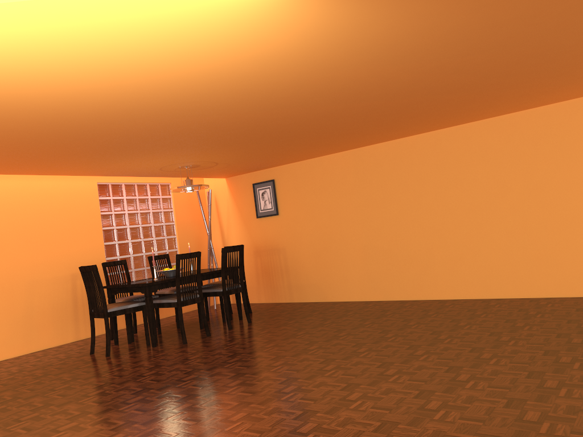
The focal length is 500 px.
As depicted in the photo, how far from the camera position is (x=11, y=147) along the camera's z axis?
11.8 ft

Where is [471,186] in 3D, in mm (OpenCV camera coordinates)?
(1751, -314, 4922)

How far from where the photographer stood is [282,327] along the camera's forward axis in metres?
4.71

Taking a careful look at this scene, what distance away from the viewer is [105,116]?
3.10 metres

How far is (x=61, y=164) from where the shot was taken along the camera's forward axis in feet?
14.6

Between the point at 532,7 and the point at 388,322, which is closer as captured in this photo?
the point at 532,7

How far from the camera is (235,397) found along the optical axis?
2.80 meters

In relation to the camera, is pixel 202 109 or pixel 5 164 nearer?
pixel 202 109

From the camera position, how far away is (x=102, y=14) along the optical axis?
5.85 ft

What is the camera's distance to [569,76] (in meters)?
3.53

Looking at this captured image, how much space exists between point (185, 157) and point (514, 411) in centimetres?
367

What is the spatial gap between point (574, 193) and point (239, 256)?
315cm

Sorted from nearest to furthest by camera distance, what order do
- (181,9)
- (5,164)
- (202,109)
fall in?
(181,9)
(202,109)
(5,164)

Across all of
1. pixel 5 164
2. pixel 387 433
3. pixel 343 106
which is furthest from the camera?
pixel 5 164

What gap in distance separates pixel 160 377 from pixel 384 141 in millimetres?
3322

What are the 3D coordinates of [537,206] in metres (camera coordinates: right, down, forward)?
(2.23, -0.11, 4.58)

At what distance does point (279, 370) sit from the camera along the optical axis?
325 centimetres

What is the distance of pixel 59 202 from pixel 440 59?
14.1 ft

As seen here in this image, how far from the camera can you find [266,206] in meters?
6.46

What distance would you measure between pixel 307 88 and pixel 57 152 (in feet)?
7.01

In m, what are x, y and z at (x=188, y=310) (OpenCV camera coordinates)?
(-1.35, 1.22, 6.66)

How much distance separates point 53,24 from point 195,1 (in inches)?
20.6

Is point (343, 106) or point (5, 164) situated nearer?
point (343, 106)
